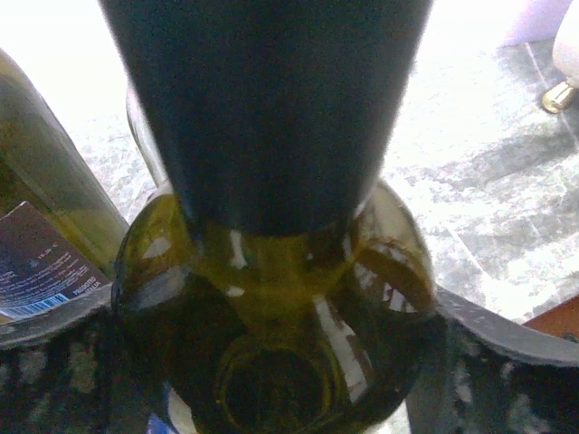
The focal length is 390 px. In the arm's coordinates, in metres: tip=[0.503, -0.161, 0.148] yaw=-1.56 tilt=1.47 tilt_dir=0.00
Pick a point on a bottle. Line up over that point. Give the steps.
Bottle: at (21, 223)
Spot straight below the gripper: (282, 356)
Gap right in the picture ~ -0.090 m
Gap up in the picture ~ 0.004 m
Picture right, in the arm's axes = (cos(yaw), sin(yaw)) = (cos(-1.56), sin(-1.56)) = (0.011, -1.000)
Picture up, in the arm's axes = (-sin(yaw), cos(yaw)) = (1.000, 0.011)
Move = gap right * picture right + gap up * picture up = -0.090 * (0.011, -1.000) + 0.004 * (1.000, 0.011) = (0.003, 0.090) m
Target = tip + move = (0.503, -0.161) + (0.003, 0.090) = (0.506, -0.071) m
Distance to move = sqrt(0.003**2 + 0.090**2) = 0.090 m
Lined up to begin with (within 0.02 m)? 0.090 >= 0.02, so no
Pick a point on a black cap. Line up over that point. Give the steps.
Black cap: at (269, 79)
Spot straight below the gripper: (282, 356)
Gap right in the picture ~ -0.001 m
Gap up in the picture ~ -0.027 m, after correcting for the viewing angle (in raw pixels, the point is above the landing spot)
Picture right, in the arm's axes = (cos(yaw), sin(yaw)) = (cos(-1.56), sin(-1.56)) = (0.011, -1.000)
Picture up, in the arm's axes = (-sin(yaw), cos(yaw)) = (1.000, 0.011)
Move = gap right * picture right + gap up * picture up = -0.001 * (0.011, -1.000) + (-0.027) * (1.000, 0.011) = (-0.027, 0.001) m
Target = tip + move = (0.503, -0.161) + (-0.027, 0.001) = (0.476, -0.160) m
Distance to move = sqrt((-0.027)**2 + 0.001**2) = 0.027 m
Lined up to begin with (within 0.02 m)? 0.027 >= 0.02, so no
